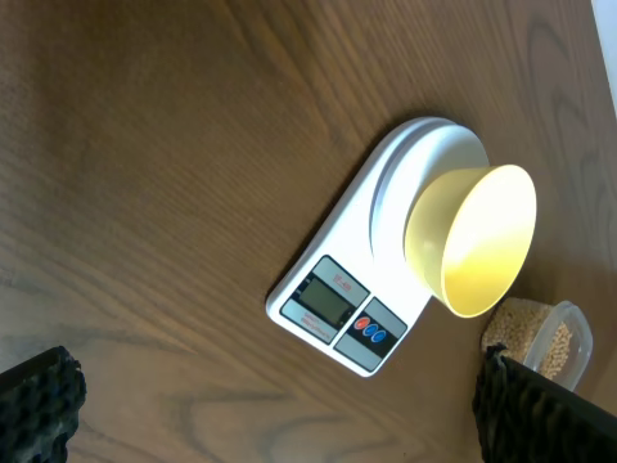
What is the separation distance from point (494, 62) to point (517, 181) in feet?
0.497

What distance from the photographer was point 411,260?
0.324 m

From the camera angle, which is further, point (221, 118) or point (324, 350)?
point (324, 350)

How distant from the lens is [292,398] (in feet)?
1.170

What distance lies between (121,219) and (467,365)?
0.462 m

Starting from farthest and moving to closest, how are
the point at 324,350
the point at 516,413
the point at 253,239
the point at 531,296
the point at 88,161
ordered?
the point at 531,296
the point at 324,350
the point at 253,239
the point at 88,161
the point at 516,413

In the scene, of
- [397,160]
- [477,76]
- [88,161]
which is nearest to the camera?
[88,161]

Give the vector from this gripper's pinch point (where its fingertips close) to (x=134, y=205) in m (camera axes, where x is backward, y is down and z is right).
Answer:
(-0.140, -0.049, -0.094)

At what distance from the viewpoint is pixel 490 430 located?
0.096m

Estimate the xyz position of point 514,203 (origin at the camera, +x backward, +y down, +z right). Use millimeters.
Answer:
(-344, -22, 165)

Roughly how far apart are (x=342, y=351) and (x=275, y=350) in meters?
0.061

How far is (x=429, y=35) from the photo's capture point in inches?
13.67

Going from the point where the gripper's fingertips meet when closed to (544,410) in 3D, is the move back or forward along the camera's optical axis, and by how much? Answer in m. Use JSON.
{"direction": "back", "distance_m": 0.017}

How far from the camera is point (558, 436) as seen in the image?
7.5cm

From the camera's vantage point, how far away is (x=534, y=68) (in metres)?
0.456

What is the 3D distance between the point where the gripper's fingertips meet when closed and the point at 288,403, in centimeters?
28.3

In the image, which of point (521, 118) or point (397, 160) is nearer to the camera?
point (397, 160)

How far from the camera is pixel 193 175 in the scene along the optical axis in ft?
0.830

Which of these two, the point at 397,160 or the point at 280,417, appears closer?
the point at 397,160

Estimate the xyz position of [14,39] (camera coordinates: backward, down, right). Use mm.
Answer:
(-183, -89, -136)

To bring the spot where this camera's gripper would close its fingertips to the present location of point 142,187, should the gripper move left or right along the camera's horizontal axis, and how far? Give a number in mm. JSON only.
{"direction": "left", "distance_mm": 90}

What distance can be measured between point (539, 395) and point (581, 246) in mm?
692

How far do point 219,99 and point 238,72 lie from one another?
0.021m

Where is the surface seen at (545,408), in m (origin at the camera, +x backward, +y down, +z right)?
(-0.078, 0.032, 0.043)

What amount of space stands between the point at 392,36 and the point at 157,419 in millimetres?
328

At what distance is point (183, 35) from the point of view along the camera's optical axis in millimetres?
229

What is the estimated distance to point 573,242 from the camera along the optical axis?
64.0 centimetres
